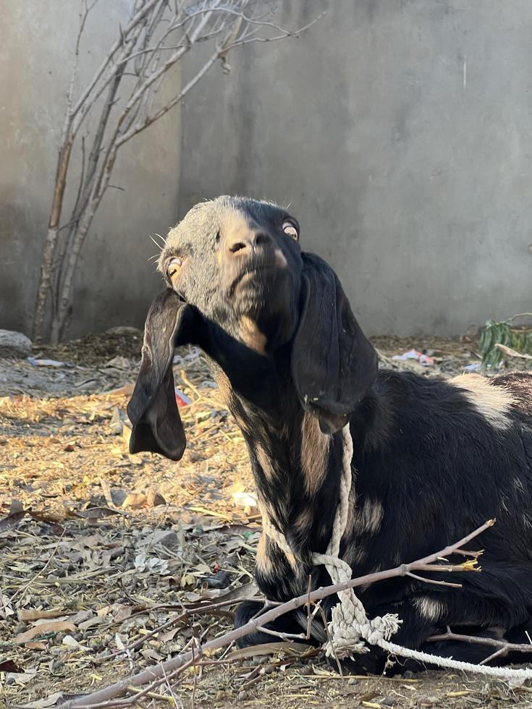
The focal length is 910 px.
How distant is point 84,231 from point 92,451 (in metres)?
3.79

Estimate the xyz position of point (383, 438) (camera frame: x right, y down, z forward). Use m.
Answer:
(0.35, 0.25, 2.71)

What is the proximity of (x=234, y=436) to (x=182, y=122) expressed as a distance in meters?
5.49

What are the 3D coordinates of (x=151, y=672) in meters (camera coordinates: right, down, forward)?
(-0.27, 0.75, 2.15)

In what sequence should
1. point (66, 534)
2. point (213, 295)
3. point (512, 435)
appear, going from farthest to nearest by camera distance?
point (66, 534) → point (512, 435) → point (213, 295)

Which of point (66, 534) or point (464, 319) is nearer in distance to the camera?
point (66, 534)

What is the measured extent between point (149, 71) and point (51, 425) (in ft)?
17.7

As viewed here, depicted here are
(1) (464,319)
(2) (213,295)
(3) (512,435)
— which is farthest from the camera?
(1) (464,319)

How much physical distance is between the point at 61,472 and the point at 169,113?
5.94 m

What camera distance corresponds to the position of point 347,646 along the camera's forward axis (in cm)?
247

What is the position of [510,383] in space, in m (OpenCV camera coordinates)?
(0.87, 0.10, 3.24)

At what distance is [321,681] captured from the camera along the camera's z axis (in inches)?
97.9

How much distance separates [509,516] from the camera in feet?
9.07

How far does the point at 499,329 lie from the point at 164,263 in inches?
230

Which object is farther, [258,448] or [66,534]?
[66,534]

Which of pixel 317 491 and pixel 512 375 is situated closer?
pixel 317 491

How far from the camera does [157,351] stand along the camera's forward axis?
239 cm

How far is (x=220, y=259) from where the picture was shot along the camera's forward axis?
2246 mm

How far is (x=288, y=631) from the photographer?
2770 millimetres

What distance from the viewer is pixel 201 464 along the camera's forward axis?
4.84m

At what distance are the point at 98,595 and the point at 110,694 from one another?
116 cm

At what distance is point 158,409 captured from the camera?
8.00 feet

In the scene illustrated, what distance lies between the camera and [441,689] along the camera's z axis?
2410 millimetres
